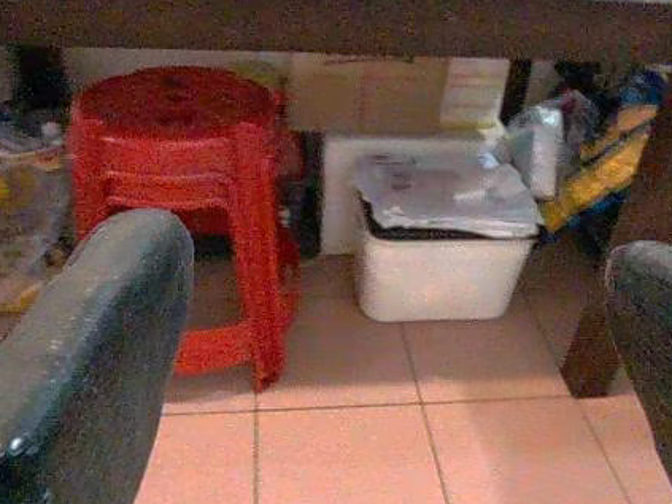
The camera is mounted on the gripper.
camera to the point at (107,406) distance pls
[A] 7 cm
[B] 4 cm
A
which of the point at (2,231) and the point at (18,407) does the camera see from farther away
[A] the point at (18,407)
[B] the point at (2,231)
B
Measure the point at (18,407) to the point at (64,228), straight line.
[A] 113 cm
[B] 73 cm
A
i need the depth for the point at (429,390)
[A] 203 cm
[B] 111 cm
B
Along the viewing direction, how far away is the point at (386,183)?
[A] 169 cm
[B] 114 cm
B
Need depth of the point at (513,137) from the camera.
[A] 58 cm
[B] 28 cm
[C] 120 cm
C
